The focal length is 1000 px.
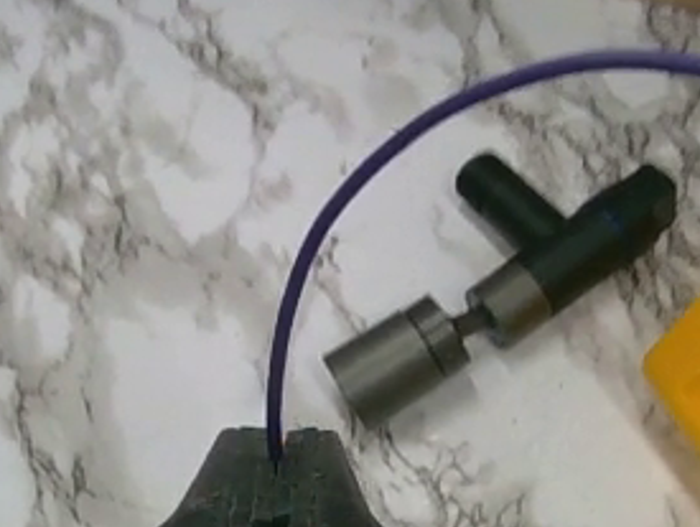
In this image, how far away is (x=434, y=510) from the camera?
12.04 inches

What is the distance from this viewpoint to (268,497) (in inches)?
4.32

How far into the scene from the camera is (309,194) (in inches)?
15.04

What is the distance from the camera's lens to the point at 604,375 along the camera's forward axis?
32.0cm

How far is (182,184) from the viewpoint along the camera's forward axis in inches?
15.59

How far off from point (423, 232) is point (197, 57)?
139mm

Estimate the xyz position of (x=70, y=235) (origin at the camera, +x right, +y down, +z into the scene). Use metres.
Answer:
(-0.110, -0.011, 0.392)

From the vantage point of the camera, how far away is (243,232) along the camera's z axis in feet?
1.24

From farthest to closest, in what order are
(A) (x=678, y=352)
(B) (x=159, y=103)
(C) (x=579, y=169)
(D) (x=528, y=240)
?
(B) (x=159, y=103) → (C) (x=579, y=169) → (D) (x=528, y=240) → (A) (x=678, y=352)

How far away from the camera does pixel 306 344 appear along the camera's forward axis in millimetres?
346

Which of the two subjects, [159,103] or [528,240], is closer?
[528,240]

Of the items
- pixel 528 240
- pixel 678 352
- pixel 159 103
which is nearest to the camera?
pixel 678 352

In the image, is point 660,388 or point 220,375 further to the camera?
point 220,375

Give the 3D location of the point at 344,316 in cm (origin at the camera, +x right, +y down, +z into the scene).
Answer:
(-0.2, 1.9, 35.0)

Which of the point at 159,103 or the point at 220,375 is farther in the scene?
the point at 159,103

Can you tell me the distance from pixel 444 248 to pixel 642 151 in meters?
0.08

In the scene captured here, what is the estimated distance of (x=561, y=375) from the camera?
12.72 inches

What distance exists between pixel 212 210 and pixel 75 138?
0.08 m

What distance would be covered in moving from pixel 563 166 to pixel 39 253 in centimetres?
20.3

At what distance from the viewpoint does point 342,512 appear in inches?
4.12

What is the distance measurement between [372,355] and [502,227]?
70 mm

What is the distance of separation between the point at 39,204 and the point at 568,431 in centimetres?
22.8

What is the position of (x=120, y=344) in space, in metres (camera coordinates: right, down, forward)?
(-0.083, 0.030, 0.360)
